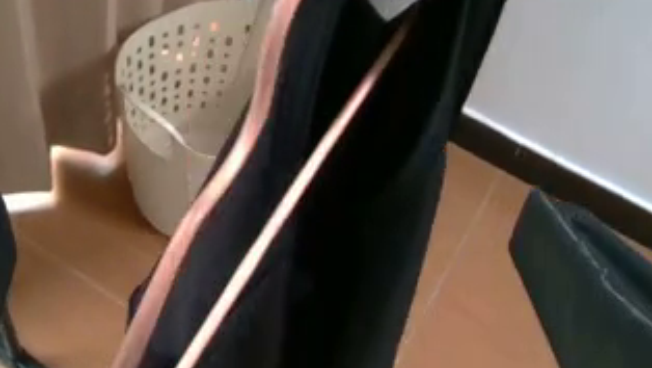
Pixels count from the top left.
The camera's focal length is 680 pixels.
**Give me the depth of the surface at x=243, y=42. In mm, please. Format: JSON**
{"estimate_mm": 1316}

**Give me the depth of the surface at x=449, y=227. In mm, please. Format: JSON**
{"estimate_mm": 1463}

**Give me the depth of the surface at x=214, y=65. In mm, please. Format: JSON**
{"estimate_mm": 1325}

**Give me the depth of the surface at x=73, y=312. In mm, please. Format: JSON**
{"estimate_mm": 1124}

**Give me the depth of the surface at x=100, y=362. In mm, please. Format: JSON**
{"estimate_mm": 1078}

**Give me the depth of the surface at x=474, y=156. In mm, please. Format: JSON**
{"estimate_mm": 1603}

